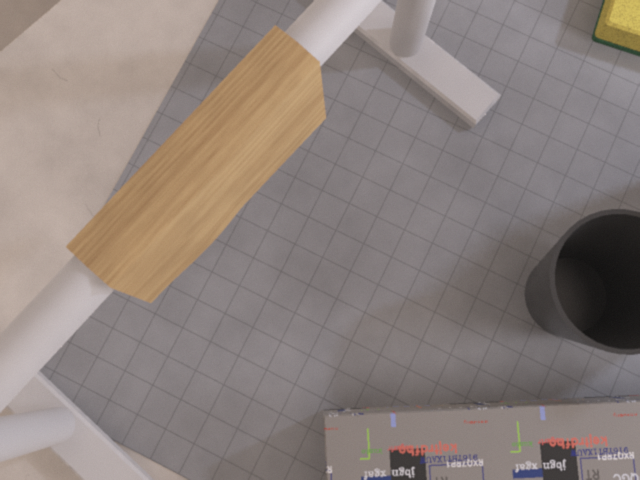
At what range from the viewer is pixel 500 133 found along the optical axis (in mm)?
520

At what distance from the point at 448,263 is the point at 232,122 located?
0.768ft

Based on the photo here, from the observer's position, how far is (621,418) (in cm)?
43.1

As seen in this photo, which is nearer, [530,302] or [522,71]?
[530,302]

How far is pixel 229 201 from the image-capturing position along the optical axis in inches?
14.36

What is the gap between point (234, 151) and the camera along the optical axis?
32.4 cm

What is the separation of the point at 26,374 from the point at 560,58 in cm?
43.1

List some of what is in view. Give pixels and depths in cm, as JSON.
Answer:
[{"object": "cup", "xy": [591, 283], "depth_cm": 49.6}]

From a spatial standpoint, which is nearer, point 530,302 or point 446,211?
point 530,302

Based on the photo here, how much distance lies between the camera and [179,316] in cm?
49.7

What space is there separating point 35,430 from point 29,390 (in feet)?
0.250

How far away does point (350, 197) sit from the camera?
51.2 centimetres

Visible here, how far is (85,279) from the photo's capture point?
0.314 meters

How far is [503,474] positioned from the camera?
16.75 inches

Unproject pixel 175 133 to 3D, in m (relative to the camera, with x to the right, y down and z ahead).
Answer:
(-0.068, -0.050, 0.326)

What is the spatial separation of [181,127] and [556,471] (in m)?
0.303

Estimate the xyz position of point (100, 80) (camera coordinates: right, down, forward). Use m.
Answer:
(-0.167, -0.121, 0.529)

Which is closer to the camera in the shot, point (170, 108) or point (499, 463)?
point (499, 463)
